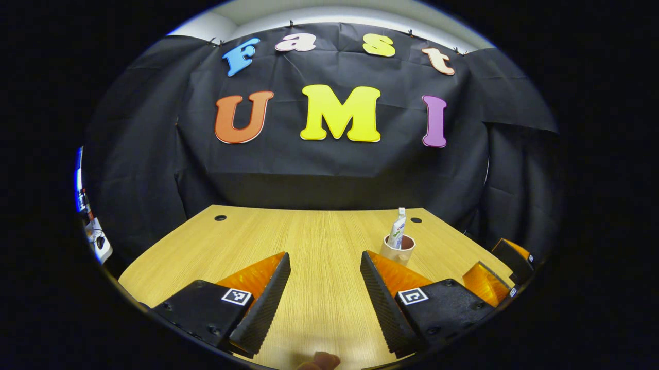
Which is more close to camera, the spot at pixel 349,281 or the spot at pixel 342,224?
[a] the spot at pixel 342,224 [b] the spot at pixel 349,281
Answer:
b
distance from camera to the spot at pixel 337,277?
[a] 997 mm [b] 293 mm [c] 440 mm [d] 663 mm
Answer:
b
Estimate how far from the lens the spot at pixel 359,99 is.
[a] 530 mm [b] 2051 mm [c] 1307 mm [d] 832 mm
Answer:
a
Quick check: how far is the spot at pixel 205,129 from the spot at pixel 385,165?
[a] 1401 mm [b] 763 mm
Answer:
b
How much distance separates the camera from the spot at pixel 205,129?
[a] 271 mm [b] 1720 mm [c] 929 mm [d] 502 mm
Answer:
d
